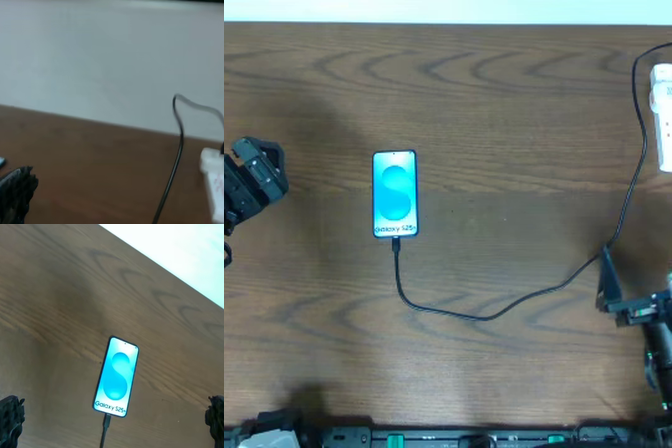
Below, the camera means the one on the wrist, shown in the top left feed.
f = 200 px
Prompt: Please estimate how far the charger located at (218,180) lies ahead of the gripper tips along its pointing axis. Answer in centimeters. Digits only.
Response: 23.8

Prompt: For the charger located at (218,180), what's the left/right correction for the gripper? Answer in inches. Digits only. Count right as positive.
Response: 7.0

